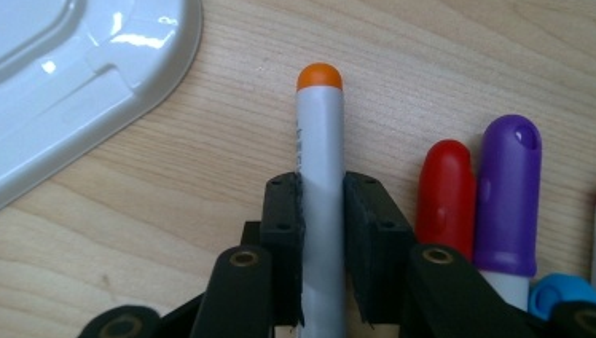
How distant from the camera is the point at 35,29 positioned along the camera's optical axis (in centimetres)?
12.3

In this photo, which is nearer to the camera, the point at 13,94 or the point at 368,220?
the point at 368,220

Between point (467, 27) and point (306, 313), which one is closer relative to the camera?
point (306, 313)

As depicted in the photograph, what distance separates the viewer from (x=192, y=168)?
0.397 feet

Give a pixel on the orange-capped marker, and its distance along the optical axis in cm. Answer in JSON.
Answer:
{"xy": [321, 177], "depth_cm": 8.8}

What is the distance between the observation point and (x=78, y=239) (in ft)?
0.388

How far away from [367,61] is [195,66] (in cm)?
6.3

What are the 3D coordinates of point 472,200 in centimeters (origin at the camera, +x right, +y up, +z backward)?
(5.1, -0.9, -10.1)

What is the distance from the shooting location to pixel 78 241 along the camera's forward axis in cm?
11.8

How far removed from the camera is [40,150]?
11.6 cm

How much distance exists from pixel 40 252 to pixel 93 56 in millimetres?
71

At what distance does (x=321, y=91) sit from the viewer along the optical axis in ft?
0.291

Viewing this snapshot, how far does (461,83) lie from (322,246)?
0.079 m

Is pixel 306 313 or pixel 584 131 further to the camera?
pixel 584 131

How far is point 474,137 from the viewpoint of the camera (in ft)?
0.388

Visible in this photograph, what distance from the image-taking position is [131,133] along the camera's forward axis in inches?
4.90

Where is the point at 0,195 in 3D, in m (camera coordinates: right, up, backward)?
(-0.103, -0.009, -0.117)

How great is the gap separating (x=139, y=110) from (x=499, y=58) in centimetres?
12.8
